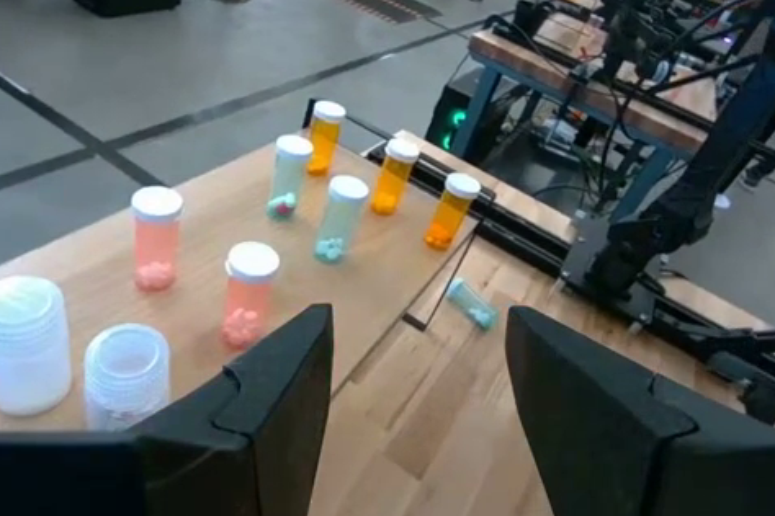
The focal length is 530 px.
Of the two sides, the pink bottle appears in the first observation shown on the left.
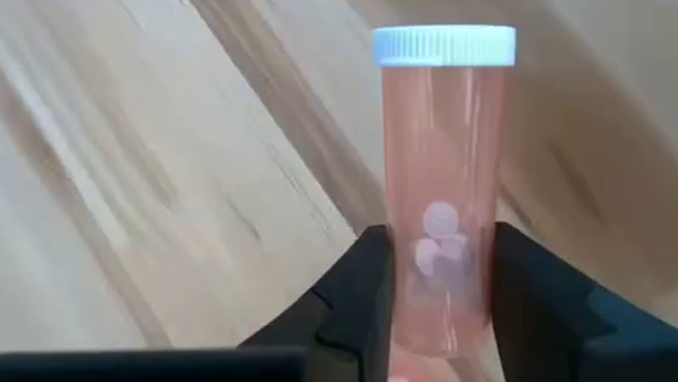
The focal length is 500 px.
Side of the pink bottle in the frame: right.
